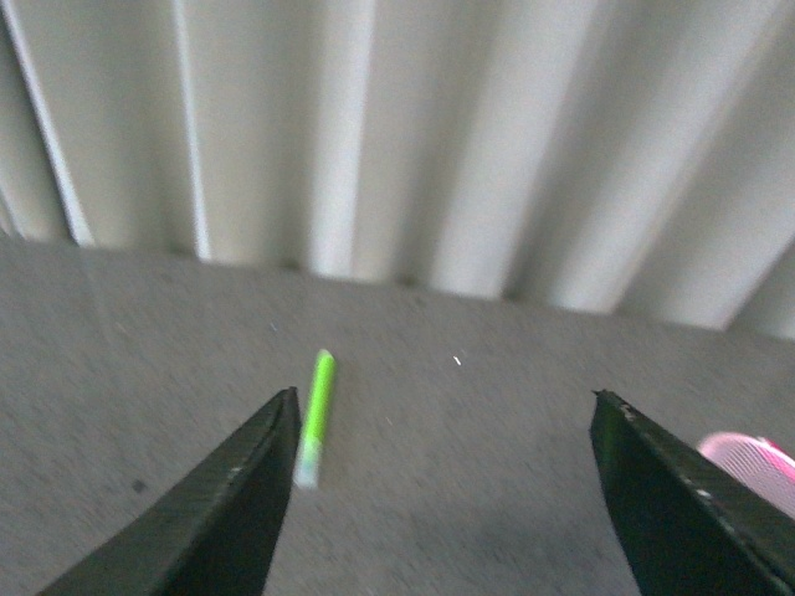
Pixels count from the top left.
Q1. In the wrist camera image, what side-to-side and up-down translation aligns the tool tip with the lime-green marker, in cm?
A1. Left 8.0 cm; down 24.1 cm

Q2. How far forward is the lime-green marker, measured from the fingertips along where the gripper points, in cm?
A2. ~21.9 cm

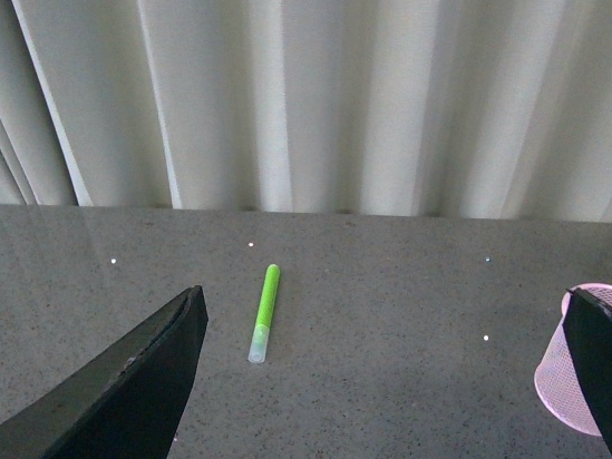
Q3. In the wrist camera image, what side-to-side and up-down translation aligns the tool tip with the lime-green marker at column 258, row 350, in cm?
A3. Left 8.9 cm; down 26.5 cm

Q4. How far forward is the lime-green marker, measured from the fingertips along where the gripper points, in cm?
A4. ~23.2 cm

